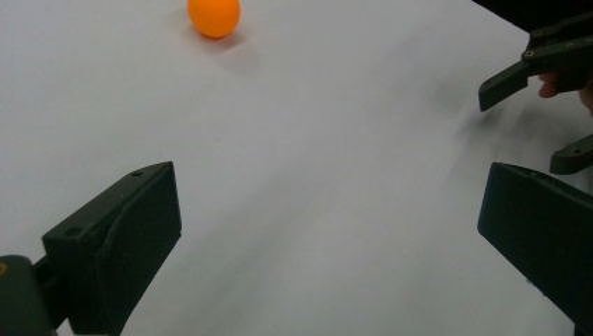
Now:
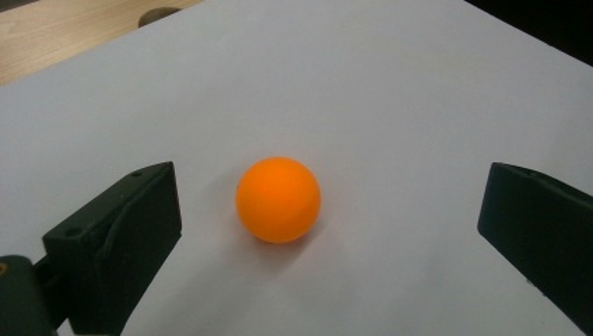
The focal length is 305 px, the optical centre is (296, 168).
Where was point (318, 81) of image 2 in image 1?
out of view
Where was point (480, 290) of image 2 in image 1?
[344, 82]
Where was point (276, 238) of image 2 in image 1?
[213, 28]
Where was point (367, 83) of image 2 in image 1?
out of view
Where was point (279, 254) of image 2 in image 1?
[216, 49]
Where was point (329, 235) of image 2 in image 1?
[250, 46]
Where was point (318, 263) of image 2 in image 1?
[241, 56]
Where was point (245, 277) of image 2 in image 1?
[194, 56]
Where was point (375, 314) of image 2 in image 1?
[274, 81]
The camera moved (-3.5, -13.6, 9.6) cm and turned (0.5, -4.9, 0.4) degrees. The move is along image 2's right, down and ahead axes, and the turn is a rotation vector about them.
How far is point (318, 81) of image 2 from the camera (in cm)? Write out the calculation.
In image 1: out of view, so can't triangulate
Depth by eye ≈ 22.1 cm
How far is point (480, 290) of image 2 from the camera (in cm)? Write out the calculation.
In image 1: (344, 82)
Lens distortion: small
Without the rotation = (344, 82) rotated by (-0.5, 4.9, -0.4) degrees = (370, 83)
Parallax in y = 83 − 290 = -207 px
Pixels from centre = 83 − 168 = -85 px
Depth = (focal length × move down − pixels from centre × move ahead) / parallax = (305 × (-13.6) − (-85) × 9.6) / (-207) = (-4148 − (-816)) / (-207) = -3332 / (-207) = 16.1 cm
